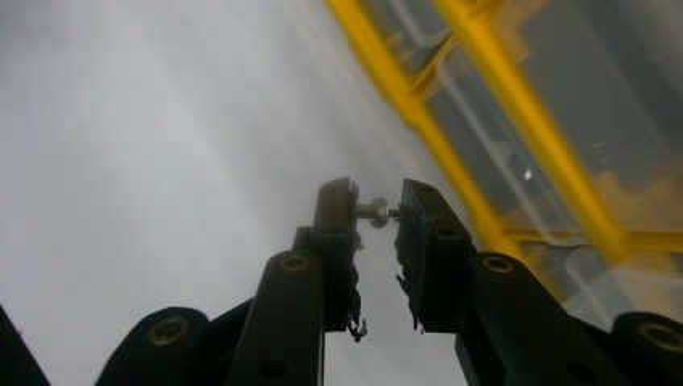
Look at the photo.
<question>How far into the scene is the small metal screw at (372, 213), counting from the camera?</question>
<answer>10.3 centimetres or so.</answer>
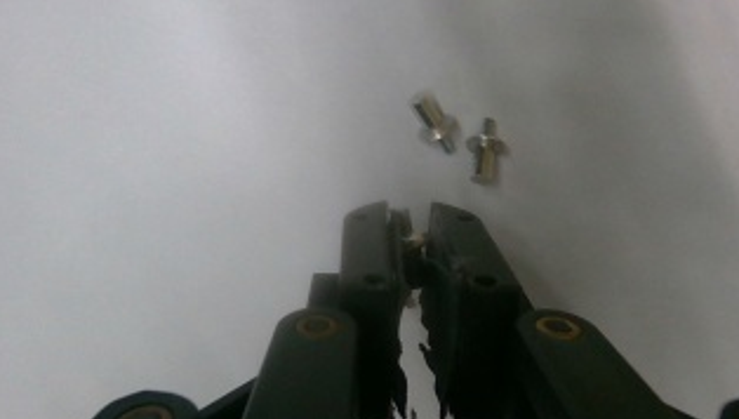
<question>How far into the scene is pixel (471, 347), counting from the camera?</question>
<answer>7.8 centimetres or so.</answer>
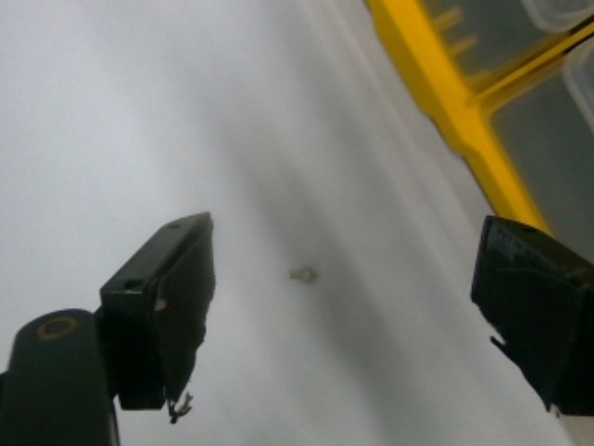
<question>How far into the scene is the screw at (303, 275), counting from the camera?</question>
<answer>20.7 centimetres or so.</answer>
